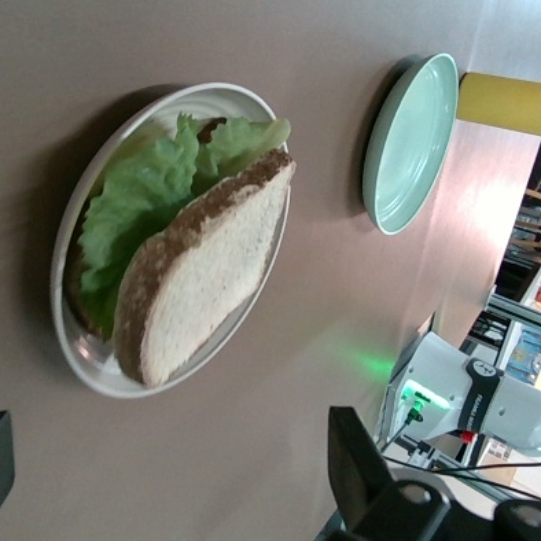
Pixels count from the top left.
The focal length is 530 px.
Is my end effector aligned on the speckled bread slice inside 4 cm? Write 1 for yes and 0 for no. 1
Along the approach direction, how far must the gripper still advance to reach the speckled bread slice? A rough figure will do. Approximately 11 cm
